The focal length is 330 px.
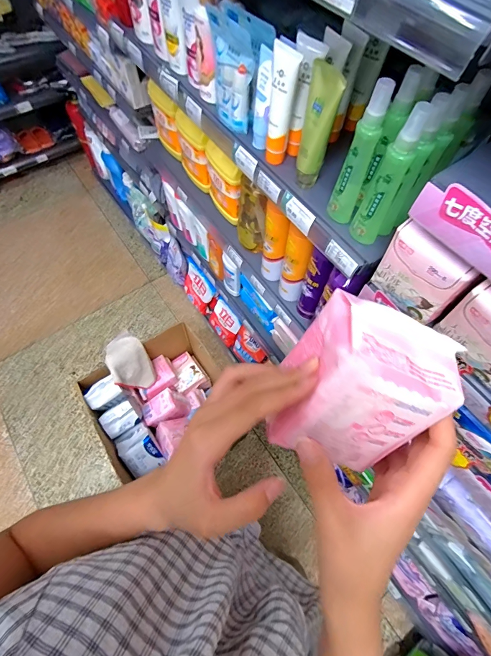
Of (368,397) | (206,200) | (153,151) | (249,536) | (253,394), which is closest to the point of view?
(368,397)

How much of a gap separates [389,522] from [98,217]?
7.015 feet

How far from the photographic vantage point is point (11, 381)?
1501 mm

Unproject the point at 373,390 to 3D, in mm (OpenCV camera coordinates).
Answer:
(75, 37, 192)

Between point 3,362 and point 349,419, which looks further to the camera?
point 3,362

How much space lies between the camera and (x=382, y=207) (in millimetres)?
438

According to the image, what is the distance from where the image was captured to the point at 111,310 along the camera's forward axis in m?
1.702

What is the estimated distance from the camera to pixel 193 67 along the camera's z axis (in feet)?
2.020

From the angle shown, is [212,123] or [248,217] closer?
[212,123]

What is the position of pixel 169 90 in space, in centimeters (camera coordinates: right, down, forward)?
(-16.0, -49.6, 68.2)

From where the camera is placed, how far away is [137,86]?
0.917m

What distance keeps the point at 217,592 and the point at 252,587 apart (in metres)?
0.120

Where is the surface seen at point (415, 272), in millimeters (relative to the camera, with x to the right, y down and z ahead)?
(205, -66, 394)

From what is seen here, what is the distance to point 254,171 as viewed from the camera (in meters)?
0.577

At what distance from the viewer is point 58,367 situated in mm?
1549

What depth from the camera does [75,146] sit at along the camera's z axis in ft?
6.428

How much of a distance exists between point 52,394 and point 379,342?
1.643 m

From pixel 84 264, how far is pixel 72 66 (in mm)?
879

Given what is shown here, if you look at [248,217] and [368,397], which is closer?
[368,397]

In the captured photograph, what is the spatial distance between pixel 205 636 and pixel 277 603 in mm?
97

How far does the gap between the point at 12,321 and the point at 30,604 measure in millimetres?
1774

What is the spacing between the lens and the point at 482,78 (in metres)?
0.365

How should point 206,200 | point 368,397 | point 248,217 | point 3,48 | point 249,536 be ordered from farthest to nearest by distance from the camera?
point 3,48
point 206,200
point 248,217
point 249,536
point 368,397
